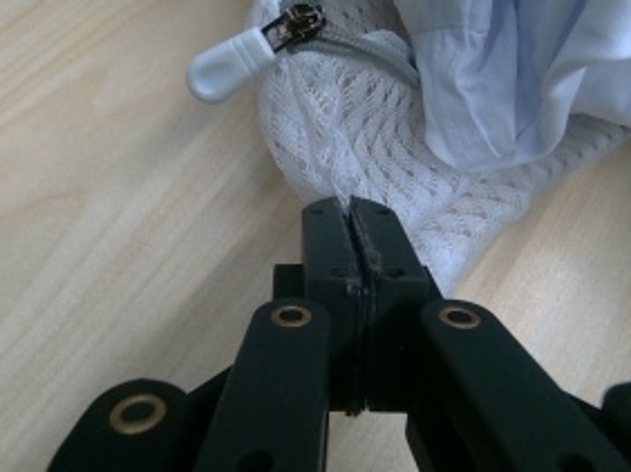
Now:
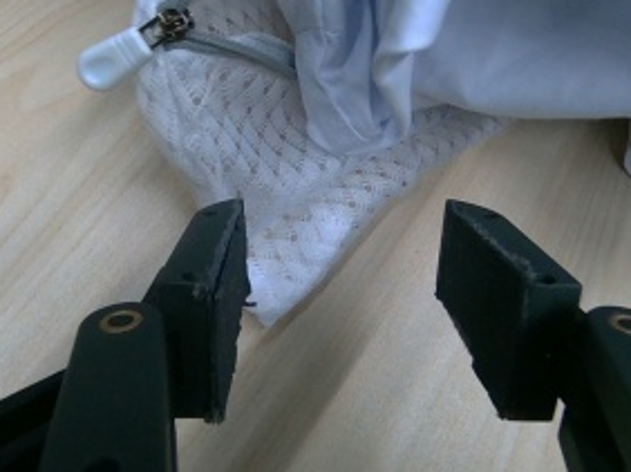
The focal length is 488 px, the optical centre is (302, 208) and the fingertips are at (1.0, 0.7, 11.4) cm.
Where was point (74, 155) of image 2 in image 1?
[153, 168]
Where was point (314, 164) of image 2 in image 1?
[421, 187]
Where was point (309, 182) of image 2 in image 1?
[418, 207]
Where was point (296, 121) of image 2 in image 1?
[404, 134]
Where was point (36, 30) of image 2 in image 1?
[109, 25]
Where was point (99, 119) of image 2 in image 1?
[178, 128]
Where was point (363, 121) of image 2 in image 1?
[504, 135]
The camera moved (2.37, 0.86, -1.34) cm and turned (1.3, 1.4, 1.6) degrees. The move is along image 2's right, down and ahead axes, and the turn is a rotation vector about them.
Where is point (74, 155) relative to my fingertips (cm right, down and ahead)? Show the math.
Same point in image 1: (153, 168)
Lens distortion: small
Without the rotation = (153, 168) rotated by (-1.3, -1.4, -1.6) degrees = (139, 183)
Parallax in x = 139 - 74 = 65 px
Pixels from centre = 139 - 302 = -163 px
Depth = (focal length × move right - pixels from centre × move ahead) / parallax = (488 × 2.37 - (-163) × (-1.34)) / 65 = (1156.56 - 218.42) / 65 = 938.14 / 65 = 14.4 cm
Right of the camera = (x - centre x) × depth / focal length = (74 - 302) × 14.4 / 488 = -6.7 cm
Down from the camera = (y - centre y) × depth / focal length = (155 - 208) × 14.4 / 488 = -1.6 cm
Offset = (right, down, depth) - fingertips = (-6.7, -1.6, 14.4) - (1.0, 0.7, 11.4) = (-7.7, -2.3, 3.0) cm
Is that point where the fingertips would close? no
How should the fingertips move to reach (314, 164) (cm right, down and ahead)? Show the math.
Same point in image 1: (421, 187)
Lens distortion: small
Without the rotation = (421, 187) rotated by (-1.3, -1.4, -1.6) degrees = (408, 195)
Parallax in x = 408 - 314 = 94 px
Pixels from centre = 408 - 302 = 106 px
Depth = (focal length × move right - pixels from centre × move ahead) / parallax = (488 × 2.37 - 106 × (-1.34)) / 94 = (1156.56 - (-142.04)) / 94 = 1298.6 / 94 = 13.8 cm
Right of the camera = (x - centre x) × depth / focal length = (314 - 302) × 13.8 / 488 = 0.3 cm
Down from the camera = (y - centre y) × depth / focal length = (164 - 208) × 13.8 / 488 = -1.2 cm
Offset = (right, down, depth) - fingertips = (0.3, -1.2, 13.8) - (1.0, 0.7, 11.4) = (-0.7, -1.9, 2.4) cm
Is that point where the fingertips would close? no
